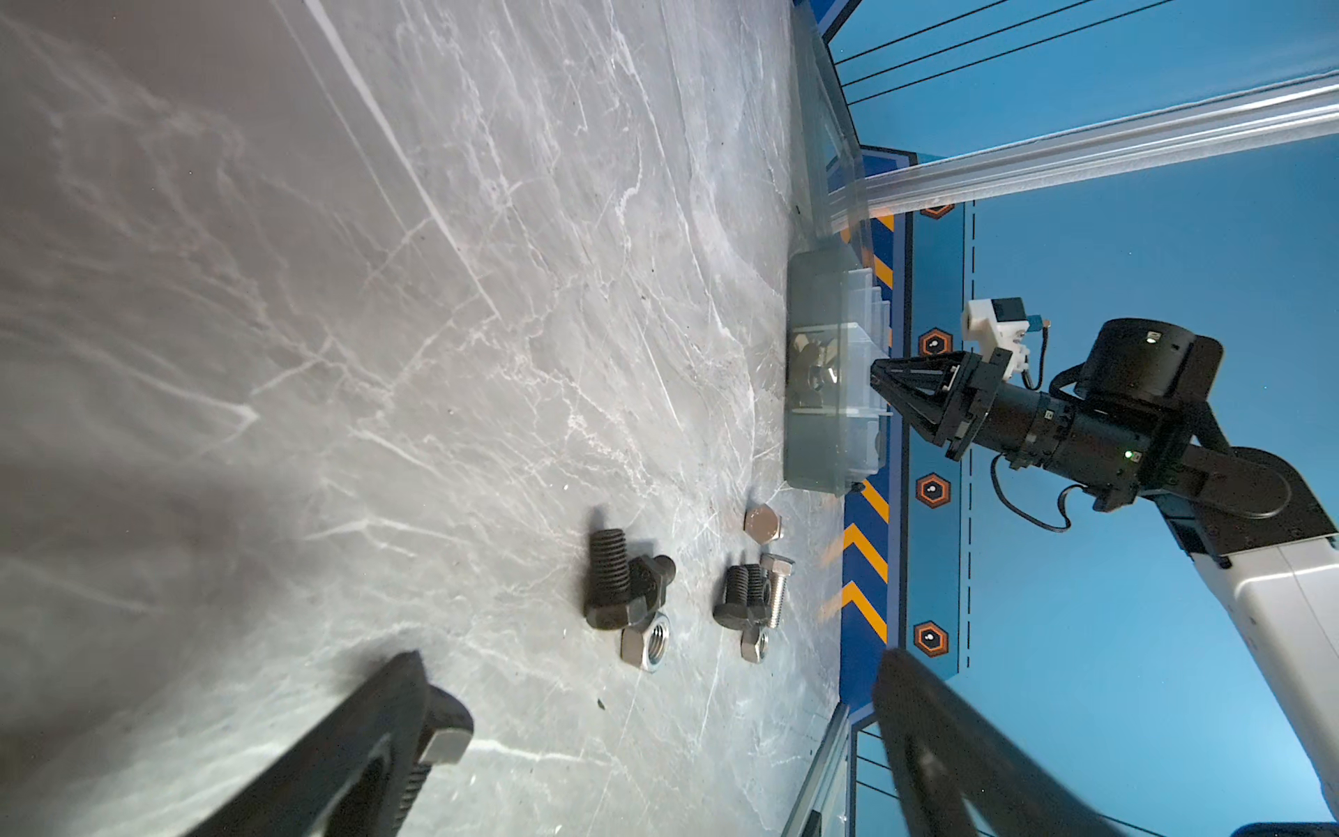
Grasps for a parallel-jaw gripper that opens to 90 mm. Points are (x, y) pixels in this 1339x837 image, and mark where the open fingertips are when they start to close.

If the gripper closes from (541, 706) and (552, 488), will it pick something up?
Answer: No

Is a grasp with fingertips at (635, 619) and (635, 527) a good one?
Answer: Yes

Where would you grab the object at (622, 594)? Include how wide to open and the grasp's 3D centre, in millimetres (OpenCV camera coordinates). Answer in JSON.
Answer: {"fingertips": [[575, 621], [668, 543]], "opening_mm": 69, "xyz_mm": [-11, 69, 206]}

